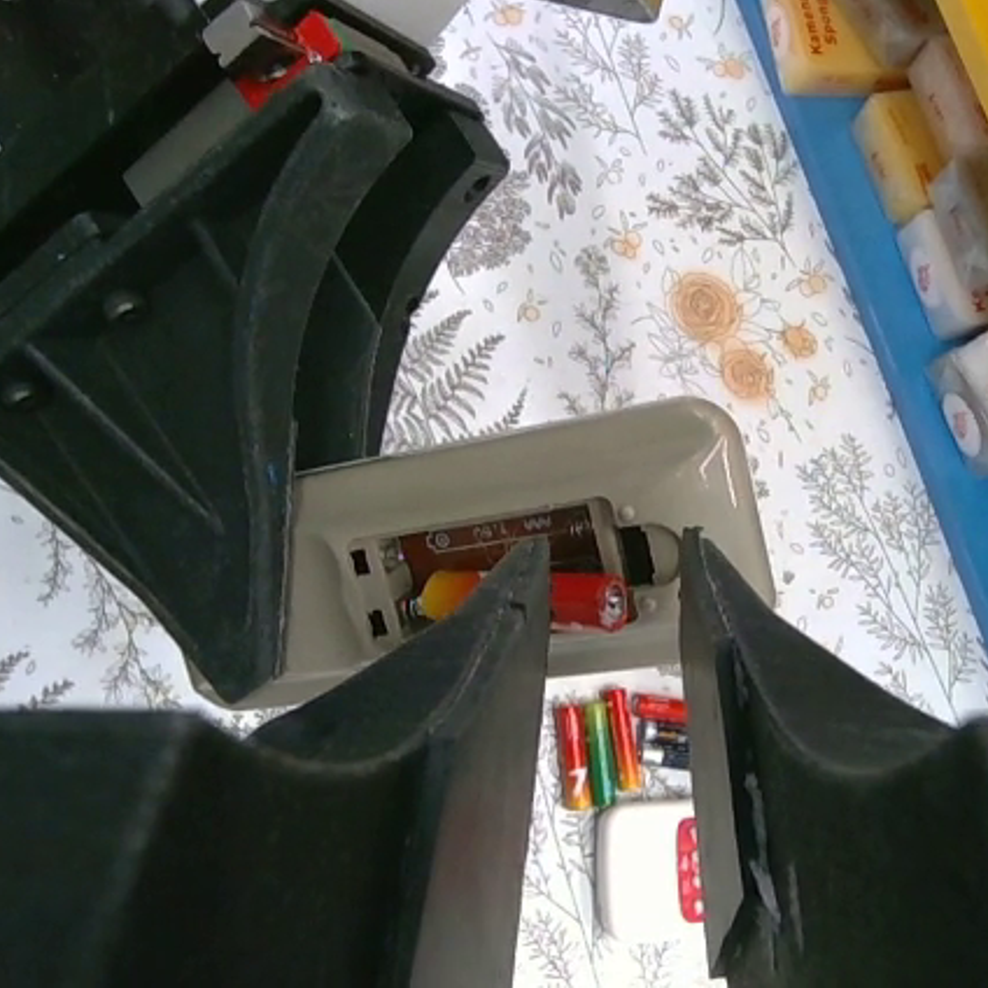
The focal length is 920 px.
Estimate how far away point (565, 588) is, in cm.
16.3
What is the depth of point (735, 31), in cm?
53.9
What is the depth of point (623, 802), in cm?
38.8
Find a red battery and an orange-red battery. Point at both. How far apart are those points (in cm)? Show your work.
Red battery: at (567, 714), depth ≈ 39.3 cm
Orange-red battery: at (625, 744), depth ≈ 39.5 cm
Offset in the image plane ≈ 2.9 cm
Depth offset = 39.5 − 39.3 = 0.2 cm
Straight-line distance = √(offset in the image plane² + depth offset²) = √(2.9² + 0.2²) = 2.9 cm
